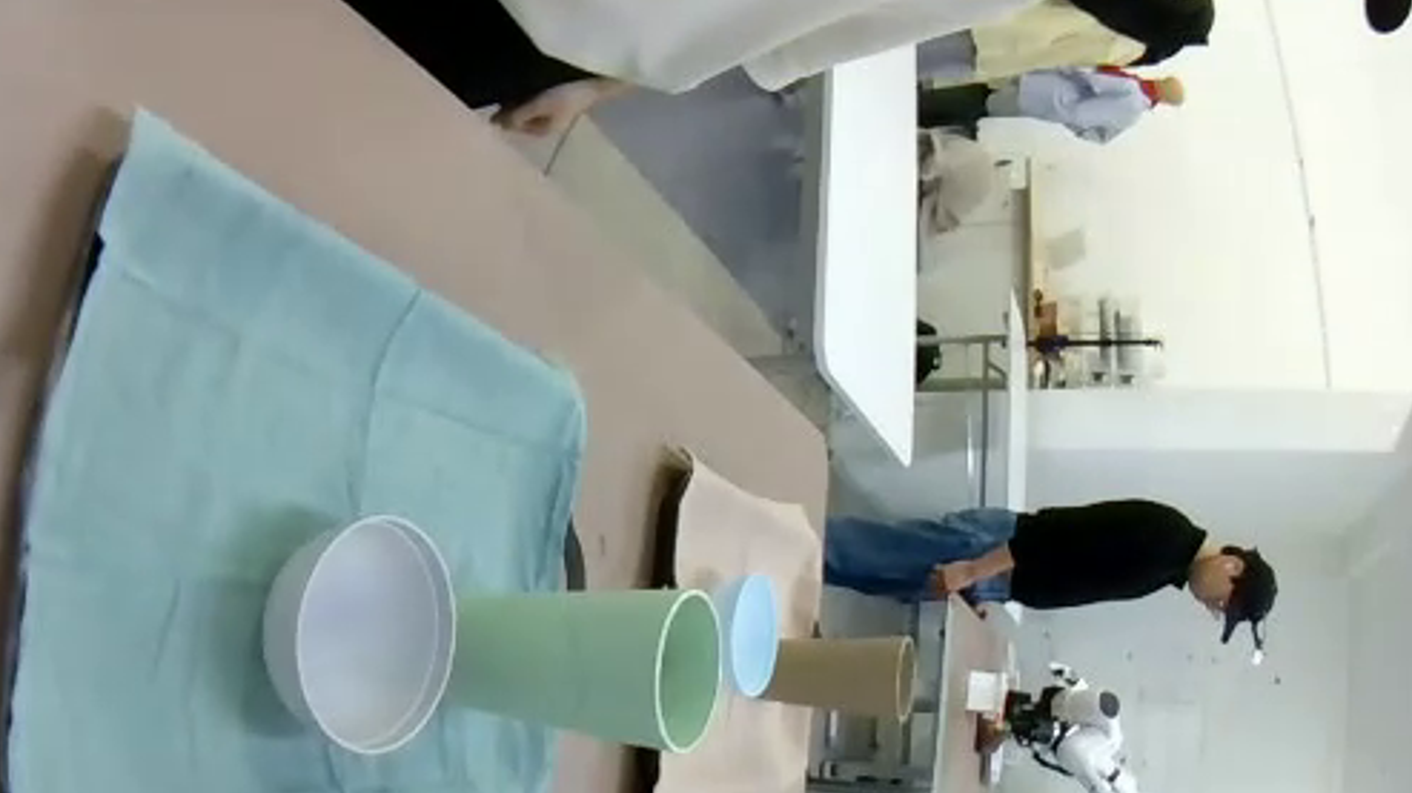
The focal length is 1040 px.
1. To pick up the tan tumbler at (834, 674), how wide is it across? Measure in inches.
2.9 in.
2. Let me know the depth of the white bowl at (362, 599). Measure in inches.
21.8 in.
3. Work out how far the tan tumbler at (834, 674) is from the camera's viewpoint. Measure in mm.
1043 mm.
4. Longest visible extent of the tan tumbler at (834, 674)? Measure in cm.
14.5 cm.
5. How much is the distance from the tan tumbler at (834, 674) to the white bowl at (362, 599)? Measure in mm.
603 mm.
